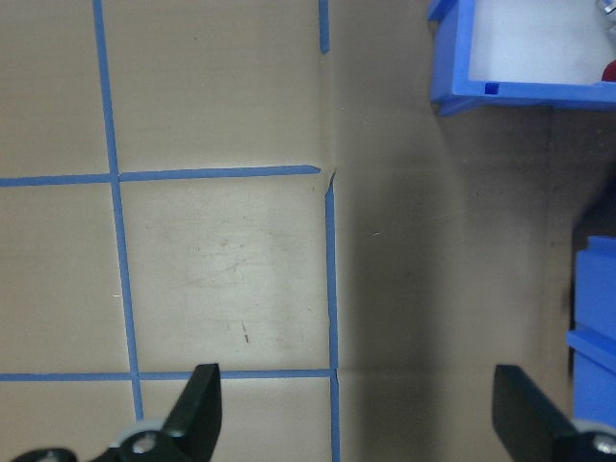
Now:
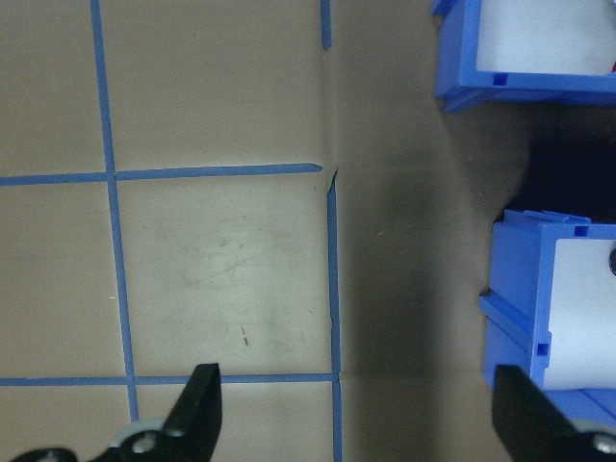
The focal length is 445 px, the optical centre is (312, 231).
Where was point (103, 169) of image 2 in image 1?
[107, 171]
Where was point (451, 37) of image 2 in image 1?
[446, 43]
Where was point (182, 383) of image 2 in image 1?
[184, 379]
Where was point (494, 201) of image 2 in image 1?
[488, 203]
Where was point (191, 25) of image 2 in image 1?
[192, 30]
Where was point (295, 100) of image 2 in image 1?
[295, 104]
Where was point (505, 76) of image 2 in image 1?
[497, 85]
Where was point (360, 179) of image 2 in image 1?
[357, 181]
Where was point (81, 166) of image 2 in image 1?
[85, 167]
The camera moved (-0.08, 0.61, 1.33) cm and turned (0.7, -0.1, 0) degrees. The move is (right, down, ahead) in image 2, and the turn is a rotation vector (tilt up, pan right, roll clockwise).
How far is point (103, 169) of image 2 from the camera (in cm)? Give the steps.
Match in image 1: (107, 171)
Lens distortion: small
Without the rotation = (107, 171) rotated by (-0.7, 0.1, 0) degrees = (108, 177)
Disparity in y = 177 − 169 = 8 px, too small to triangulate
Estimated depth ≈ 49.2 cm
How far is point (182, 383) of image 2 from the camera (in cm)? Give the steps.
Match in image 1: (184, 379)
Lens distortion: small
Without the rotation = (184, 379) rotated by (-0.7, 0.1, 0) degrees = (184, 385)
Disparity in x = 184 − 182 = 2 px, too small to triangulate
Estimated depth ≈ 52.2 cm
